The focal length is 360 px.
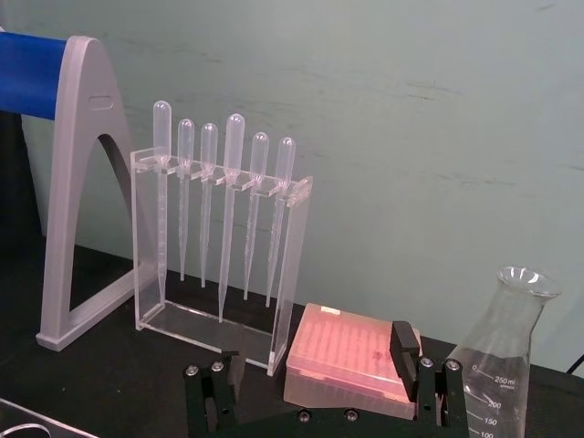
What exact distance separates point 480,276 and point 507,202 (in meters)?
0.148

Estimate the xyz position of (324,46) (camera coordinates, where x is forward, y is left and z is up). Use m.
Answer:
(0.601, -0.056, 0.292)

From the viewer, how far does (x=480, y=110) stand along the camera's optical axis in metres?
0.573

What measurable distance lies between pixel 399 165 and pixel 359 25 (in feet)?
0.790

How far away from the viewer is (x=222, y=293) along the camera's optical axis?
0.359 metres

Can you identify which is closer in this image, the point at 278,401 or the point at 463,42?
the point at 278,401

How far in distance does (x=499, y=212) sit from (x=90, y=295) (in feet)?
2.103

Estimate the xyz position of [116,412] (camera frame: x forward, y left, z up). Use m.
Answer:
(0.289, 0.142, -0.157)

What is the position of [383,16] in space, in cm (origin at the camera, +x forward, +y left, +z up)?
(56.4, -14.6, 32.1)

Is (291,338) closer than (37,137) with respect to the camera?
Yes

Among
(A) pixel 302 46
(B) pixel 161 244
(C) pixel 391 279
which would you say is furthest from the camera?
(C) pixel 391 279

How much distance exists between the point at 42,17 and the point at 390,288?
0.892m

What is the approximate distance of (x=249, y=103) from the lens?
672 mm

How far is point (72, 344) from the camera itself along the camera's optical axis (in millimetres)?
348

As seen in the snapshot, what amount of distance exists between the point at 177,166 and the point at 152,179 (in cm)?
3.0

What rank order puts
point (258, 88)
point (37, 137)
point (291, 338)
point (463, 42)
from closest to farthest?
1. point (291, 338)
2. point (463, 42)
3. point (258, 88)
4. point (37, 137)

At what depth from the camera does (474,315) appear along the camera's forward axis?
69.7 cm

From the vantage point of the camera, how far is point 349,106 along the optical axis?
24.52 inches

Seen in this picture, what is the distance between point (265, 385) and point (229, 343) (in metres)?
0.063

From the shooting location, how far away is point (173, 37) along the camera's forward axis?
26.41 inches

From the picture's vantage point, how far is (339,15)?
1.901 feet

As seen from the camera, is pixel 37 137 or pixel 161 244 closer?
pixel 161 244

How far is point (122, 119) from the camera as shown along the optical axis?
350 mm
